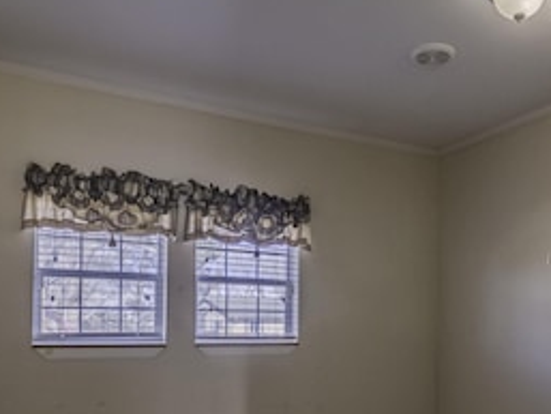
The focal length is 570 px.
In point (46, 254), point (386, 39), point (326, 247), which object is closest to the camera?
point (386, 39)

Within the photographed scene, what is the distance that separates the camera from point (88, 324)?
12.4 ft

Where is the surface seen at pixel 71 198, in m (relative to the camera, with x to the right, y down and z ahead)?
(-1.19, 0.00, 3.77)

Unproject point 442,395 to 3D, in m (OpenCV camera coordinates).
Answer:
(1.44, 1.62, 4.53)

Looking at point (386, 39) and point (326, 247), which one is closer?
point (386, 39)

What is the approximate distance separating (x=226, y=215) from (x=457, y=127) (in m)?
1.89

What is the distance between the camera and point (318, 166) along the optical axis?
14.9 feet

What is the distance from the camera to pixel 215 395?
392 cm

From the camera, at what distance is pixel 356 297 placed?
4.49 metres

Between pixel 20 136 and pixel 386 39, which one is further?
pixel 20 136

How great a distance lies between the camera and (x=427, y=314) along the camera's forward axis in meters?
4.72

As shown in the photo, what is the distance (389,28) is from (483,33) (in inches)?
19.5

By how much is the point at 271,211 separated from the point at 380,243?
1019mm

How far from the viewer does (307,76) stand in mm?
3726

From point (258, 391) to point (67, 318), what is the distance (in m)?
1.35

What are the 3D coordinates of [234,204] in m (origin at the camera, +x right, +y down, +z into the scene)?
(-0.25, 0.03, 4.15)

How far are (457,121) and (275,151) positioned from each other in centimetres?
138

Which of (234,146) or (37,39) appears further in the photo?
(234,146)

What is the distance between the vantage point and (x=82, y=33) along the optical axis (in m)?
3.44

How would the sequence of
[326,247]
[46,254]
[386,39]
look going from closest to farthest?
[386,39], [46,254], [326,247]

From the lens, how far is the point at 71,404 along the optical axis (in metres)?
3.60

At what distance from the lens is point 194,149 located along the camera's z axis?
4.21 metres

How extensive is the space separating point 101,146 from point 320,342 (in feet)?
6.60
